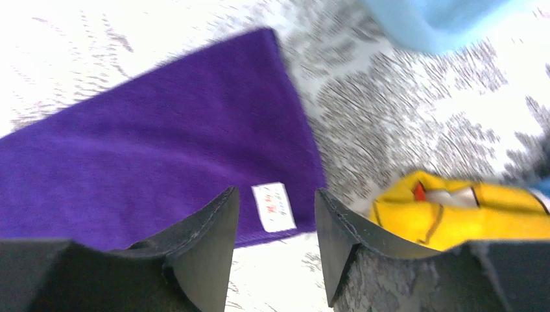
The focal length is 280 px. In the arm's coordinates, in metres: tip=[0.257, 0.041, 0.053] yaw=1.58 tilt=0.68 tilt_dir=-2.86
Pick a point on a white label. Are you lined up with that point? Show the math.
White label: pixel (270, 193)
Spot straight below the gripper: (292, 168)
Gap right in the picture ≈ -0.016 m
Gap up in the picture ≈ -0.020 m
Picture right, in the arm's axes = (cos(yaw), sin(yaw)) = (cos(1.58), sin(1.58)) = (-0.009, 1.000)
Picture up, in the arm's axes = (-sin(yaw), cos(yaw)) = (-1.000, -0.009)
Move = gap right · picture right + gap up · picture up = -0.016 · (-0.009, 1.000) + (-0.020) · (-1.000, -0.009) = (0.020, -0.016) m
Goal = tip + move = (0.257, 0.041) + (0.020, -0.016) = (0.277, 0.025) m
Length of the move = √(0.020² + (-0.016)²) = 0.026 m
Lined up (within 0.02 m)? 0.026 ≥ 0.02, so no
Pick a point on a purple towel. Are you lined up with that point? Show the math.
Purple towel: pixel (115, 167)
Spot straight below the gripper: (292, 168)
Gap right in the picture ≈ -0.144 m
Gap up in the picture ≈ -0.008 m
Picture right, in the arm's axes = (cos(yaw), sin(yaw)) = (cos(1.58), sin(1.58)) = (-0.009, 1.000)
Picture up, in the arm's axes = (-sin(yaw), cos(yaw)) = (-1.000, -0.009)
Move = gap right · picture right + gap up · picture up = -0.144 · (-0.009, 1.000) + (-0.008) · (-1.000, -0.009) = (0.009, -0.144) m
Goal = tip + move = (0.257, 0.041) + (0.009, -0.144) = (0.266, -0.103) m
Length of the move = √(0.009² + (-0.144)²) = 0.144 m
Lined up (within 0.02 m)? 0.144 ≥ 0.02, so no
